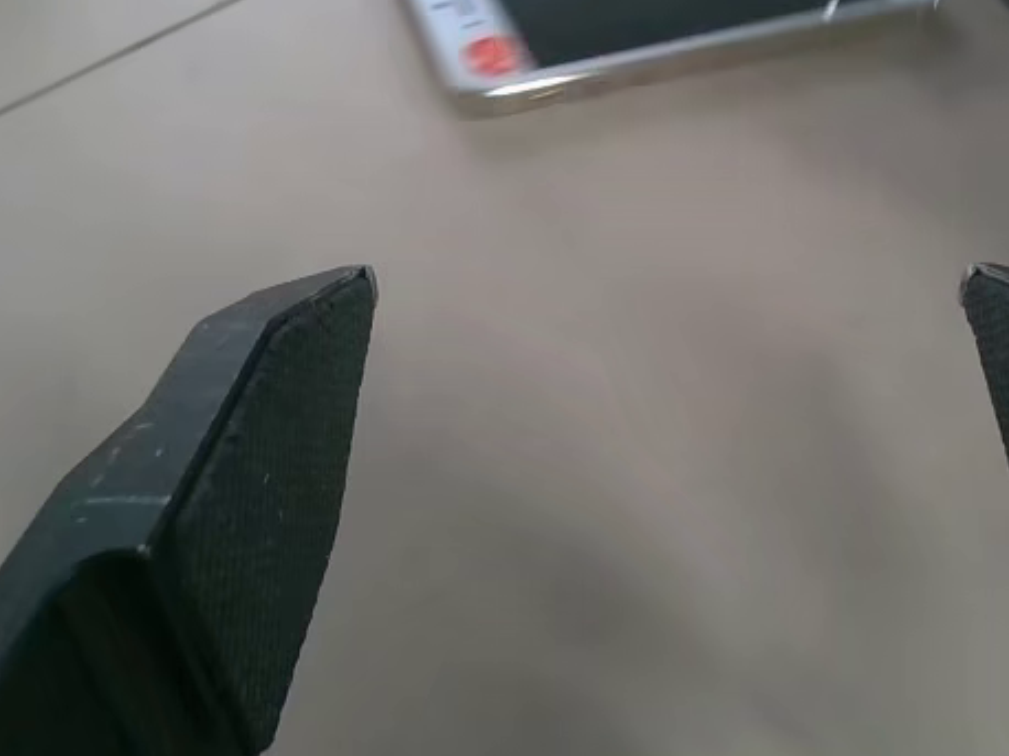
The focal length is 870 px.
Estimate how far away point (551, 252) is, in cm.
14.1
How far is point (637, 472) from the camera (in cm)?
11.6
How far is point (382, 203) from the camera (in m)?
0.145
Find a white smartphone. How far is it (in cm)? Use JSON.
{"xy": [527, 9], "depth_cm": 17.6}
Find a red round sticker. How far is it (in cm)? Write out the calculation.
Position in the image: (494, 54)
Endpoints: (467, 65), (517, 48)
Span in pixels = sqrt((517 - 467)**2 + (65 - 48)**2) = 53 px
Physical span ~ 1.0 cm
Distance = focal length * physical span / span in pixels = 870 * 1.0 / 53 = 16.4 cm
